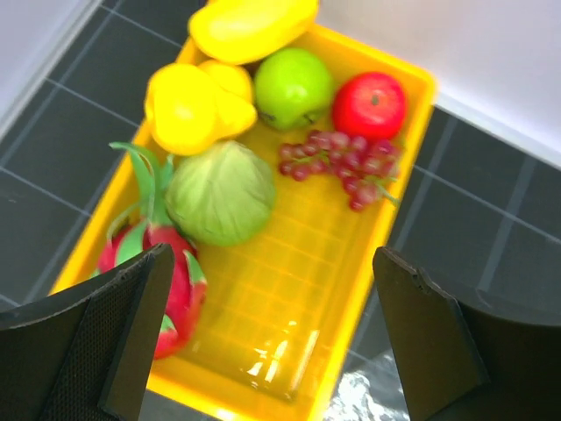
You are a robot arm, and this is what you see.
[request] If I wanted my jaws lined up with the yellow tray seen at x=264, y=357, how far would I slide sideways?
[reply] 1.3cm left
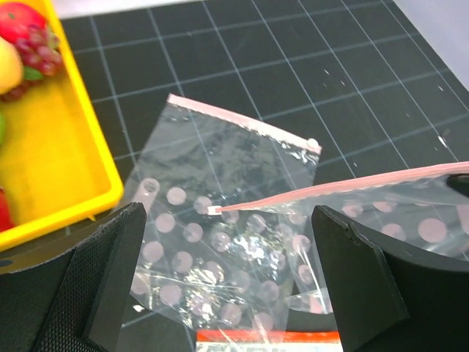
[request] If I wanted my jaws lined up with the pink strip seen at x=246, y=122, how far would I slide sideways?
a. 2.4cm right b. 2.4cm left
[reply] a. 2.4cm right
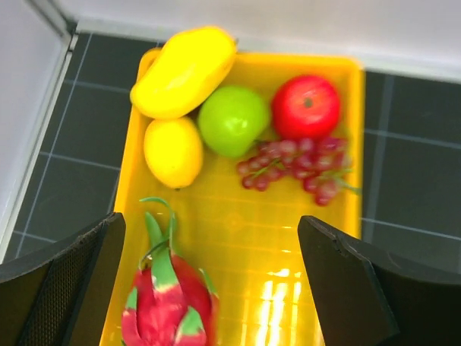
[request] If I wanted my jaws lined up with the yellow fruit seen at x=195, y=60, how far would I slide sideways?
[reply] 1.7cm left
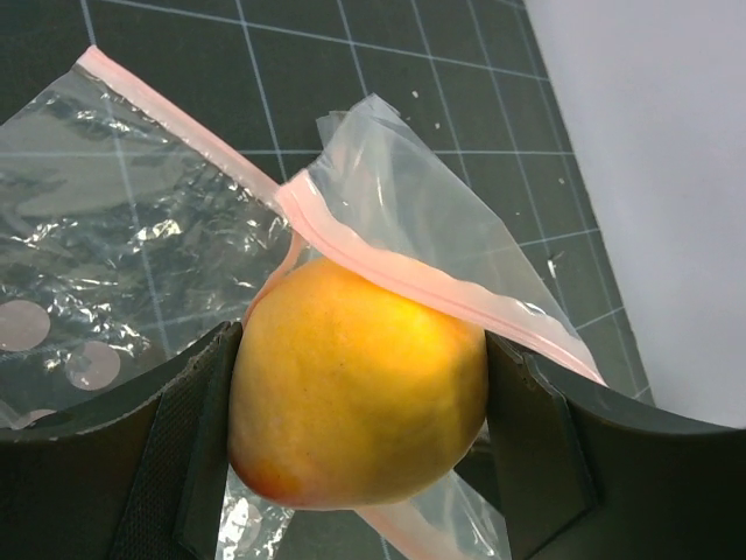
[request] If I wanted my jaws lined up with the pink strip seen at x=94, y=61, how far would I slide sideways?
a. 16.7cm right b. 16.7cm left
[reply] b. 16.7cm left
